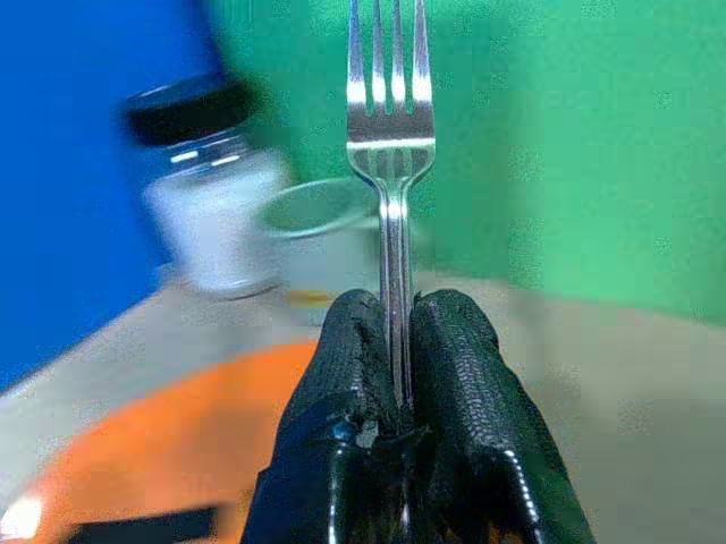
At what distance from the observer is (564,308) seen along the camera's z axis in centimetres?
31.4

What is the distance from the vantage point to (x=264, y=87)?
14.47 inches

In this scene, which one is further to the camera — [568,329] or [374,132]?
[568,329]

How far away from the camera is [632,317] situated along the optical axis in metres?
0.294

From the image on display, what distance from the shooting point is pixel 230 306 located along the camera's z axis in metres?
0.390

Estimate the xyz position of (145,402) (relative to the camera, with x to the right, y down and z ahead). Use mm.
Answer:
(-136, 85, 287)

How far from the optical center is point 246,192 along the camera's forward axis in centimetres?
35.0

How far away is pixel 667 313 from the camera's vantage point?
27.7 centimetres

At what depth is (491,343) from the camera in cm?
7.8

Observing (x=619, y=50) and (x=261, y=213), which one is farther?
(x=261, y=213)

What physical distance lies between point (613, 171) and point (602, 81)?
49mm

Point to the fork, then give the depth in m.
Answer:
(390, 124), 0.121 m

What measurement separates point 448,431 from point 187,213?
33.1 centimetres

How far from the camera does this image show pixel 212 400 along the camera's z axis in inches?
11.30

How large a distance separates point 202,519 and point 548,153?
10.63 inches

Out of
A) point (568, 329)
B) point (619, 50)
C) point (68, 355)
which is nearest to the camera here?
point (619, 50)

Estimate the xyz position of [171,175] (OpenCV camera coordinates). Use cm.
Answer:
(-14.6, -7.1, 35.1)

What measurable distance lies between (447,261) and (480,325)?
0.273m
